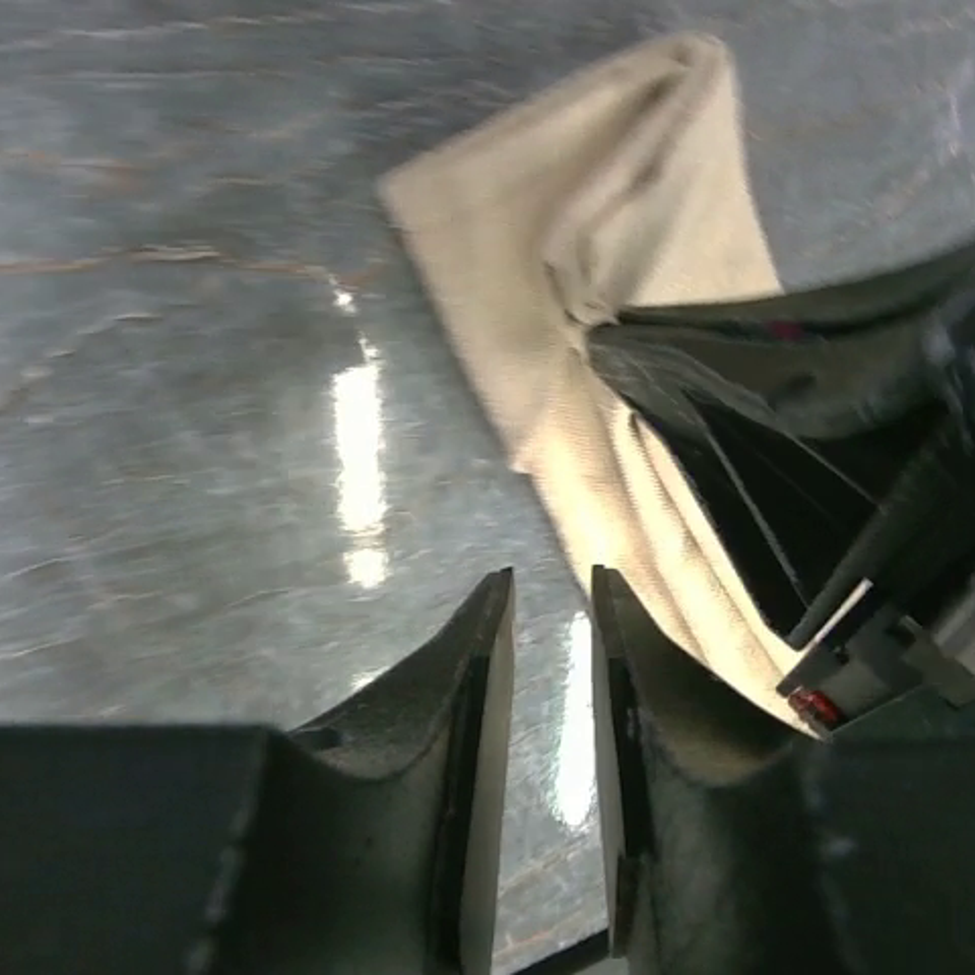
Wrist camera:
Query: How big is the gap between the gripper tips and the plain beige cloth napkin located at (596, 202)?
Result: Around 9.1 cm to the plain beige cloth napkin.
